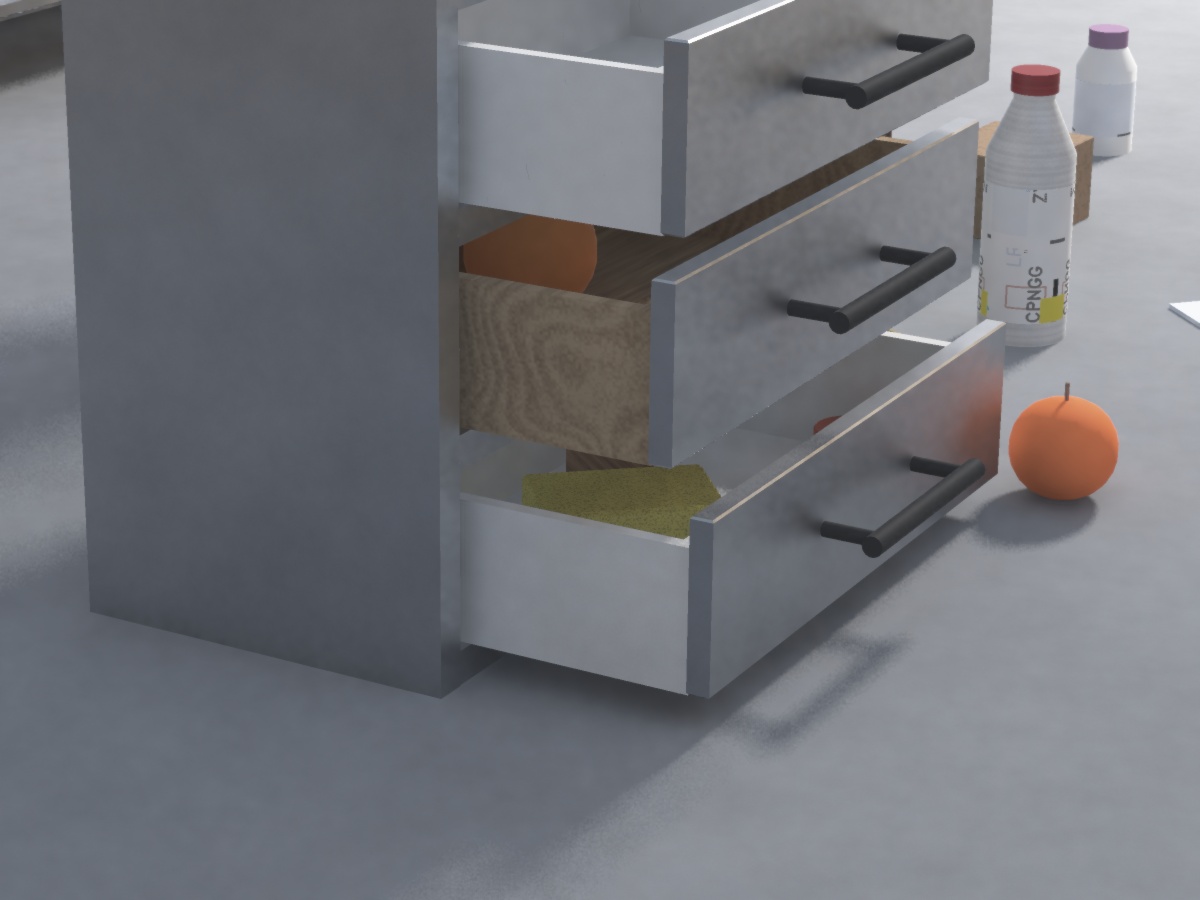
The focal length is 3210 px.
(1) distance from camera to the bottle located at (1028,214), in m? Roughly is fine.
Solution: approximately 2.0 m
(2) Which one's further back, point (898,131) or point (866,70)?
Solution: point (898,131)
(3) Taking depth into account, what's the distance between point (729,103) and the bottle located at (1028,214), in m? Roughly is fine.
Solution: approximately 0.6 m
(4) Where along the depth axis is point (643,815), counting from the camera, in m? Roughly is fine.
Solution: approximately 1.4 m
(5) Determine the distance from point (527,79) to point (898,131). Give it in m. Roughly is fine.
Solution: approximately 1.1 m
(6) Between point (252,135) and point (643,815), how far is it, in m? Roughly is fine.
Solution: approximately 0.4 m
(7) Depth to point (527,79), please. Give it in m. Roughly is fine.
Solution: approximately 1.4 m
